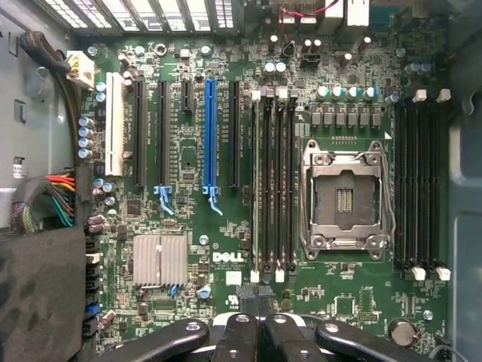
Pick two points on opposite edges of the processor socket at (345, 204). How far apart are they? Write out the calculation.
Real span: about 8.3 cm
Endpoints: (345, 151), (345, 250)
Span in the image = 250 - 151 = 99 px
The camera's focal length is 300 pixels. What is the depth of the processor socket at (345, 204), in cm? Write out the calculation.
Distance from the camera = focal length * real span / span in the image = 300 * 8.3 / 99 = 25.2 cm
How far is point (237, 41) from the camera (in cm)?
25.9
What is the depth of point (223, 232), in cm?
25.7
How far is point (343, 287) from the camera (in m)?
0.256
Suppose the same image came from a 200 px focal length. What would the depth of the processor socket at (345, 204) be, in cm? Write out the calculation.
Distance from the camera = focal length * real span / span in the image = 200 * 8.3 / 99 = 16.8 cm
